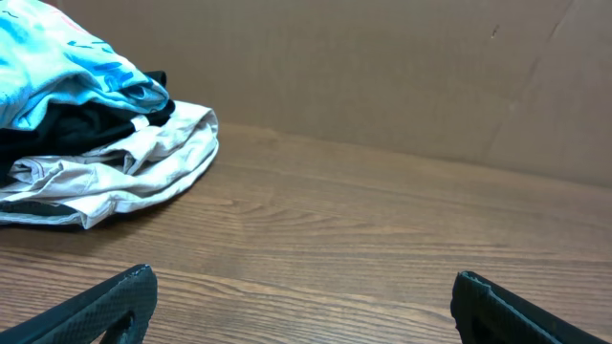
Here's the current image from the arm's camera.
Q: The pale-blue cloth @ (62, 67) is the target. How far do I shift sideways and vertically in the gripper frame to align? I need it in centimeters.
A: Left 21.2 cm, then up 3.7 cm
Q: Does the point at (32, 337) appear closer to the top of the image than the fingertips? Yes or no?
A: No
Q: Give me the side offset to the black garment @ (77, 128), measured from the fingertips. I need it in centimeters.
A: Left 20.9 cm
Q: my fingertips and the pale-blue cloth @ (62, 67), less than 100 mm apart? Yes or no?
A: No
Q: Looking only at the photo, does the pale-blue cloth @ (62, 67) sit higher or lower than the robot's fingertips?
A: Higher
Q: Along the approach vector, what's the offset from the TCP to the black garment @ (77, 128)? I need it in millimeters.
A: About 200 mm
